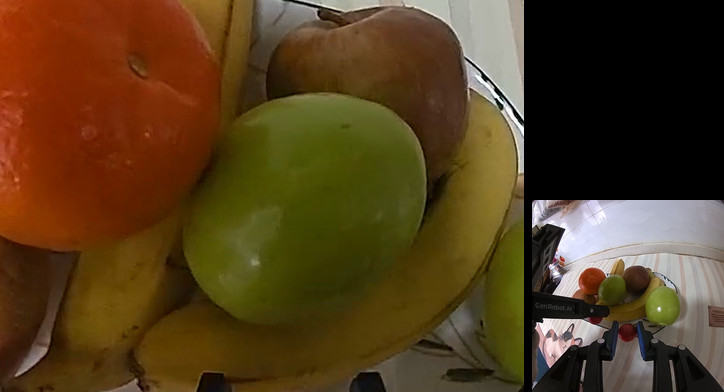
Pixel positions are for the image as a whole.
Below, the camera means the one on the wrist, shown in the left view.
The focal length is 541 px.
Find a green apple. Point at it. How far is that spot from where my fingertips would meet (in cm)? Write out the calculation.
Where the fingertips would meet: at (286, 388), depth ~ 13.1 cm
Green apple: at (308, 203), depth ~ 11.2 cm
Ahead = object depth - fingertip depth = 11.2 - 13.1 = -1.9 cm
Right of the fingertips ~ 0.5 cm
Down from the fingertips ~ -4.4 cm
Distance = sqrt(ahead**2 + right**2 + down**2) = sqrt((-1.9)**2 + 0.5**2 + (-4.4)**2) = 4.8 cm
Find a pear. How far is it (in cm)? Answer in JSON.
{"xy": [370, 73], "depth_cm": 14.0}
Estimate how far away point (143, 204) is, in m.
0.104
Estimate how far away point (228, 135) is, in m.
0.121
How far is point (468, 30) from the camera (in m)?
0.246
